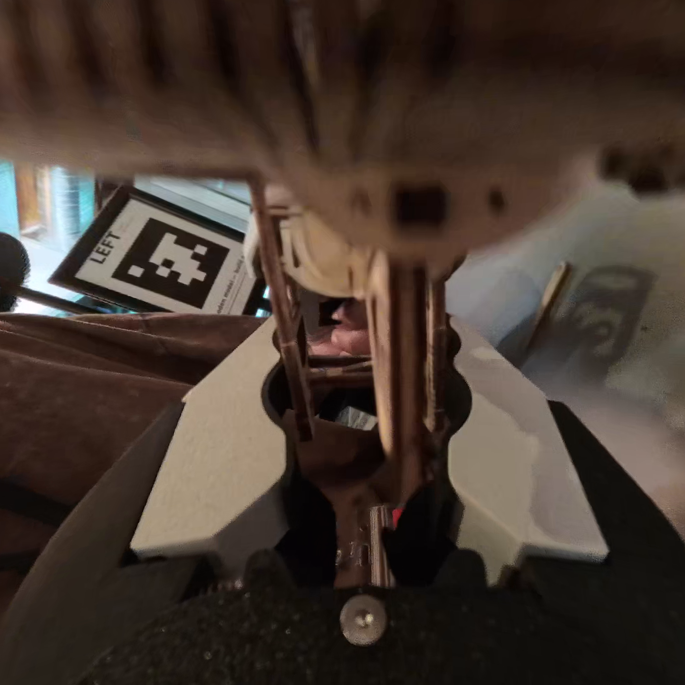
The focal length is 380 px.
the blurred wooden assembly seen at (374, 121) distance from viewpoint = 5 centimeters
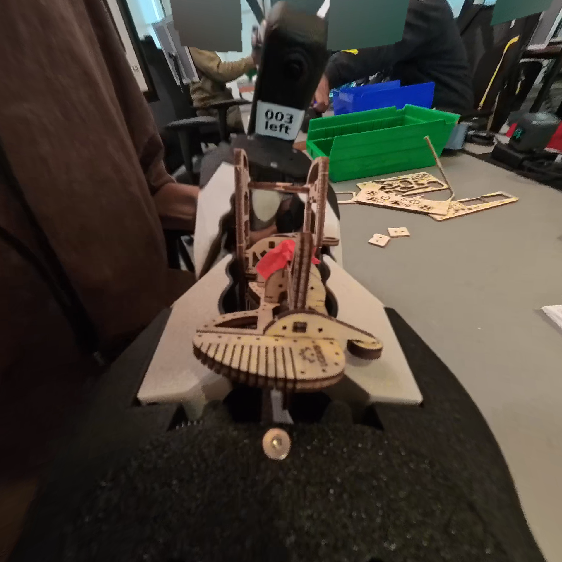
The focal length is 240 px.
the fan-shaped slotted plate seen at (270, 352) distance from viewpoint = 6 centimeters
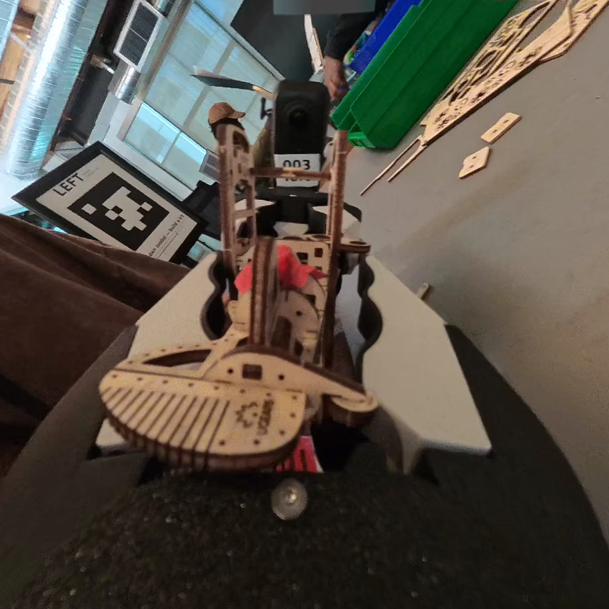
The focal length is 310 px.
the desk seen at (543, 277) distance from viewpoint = 18 centimeters
